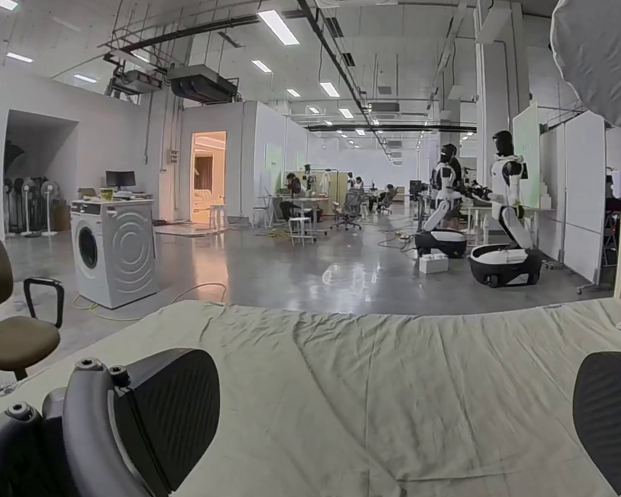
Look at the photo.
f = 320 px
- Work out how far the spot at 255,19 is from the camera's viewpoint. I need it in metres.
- ~4.206 m
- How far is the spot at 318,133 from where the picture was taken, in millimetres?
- ~7604 mm
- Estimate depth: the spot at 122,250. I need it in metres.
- ~2.394 m
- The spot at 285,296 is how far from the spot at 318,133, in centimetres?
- ~561.1 cm
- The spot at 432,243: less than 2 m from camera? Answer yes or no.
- No
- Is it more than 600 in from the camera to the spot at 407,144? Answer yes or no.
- No
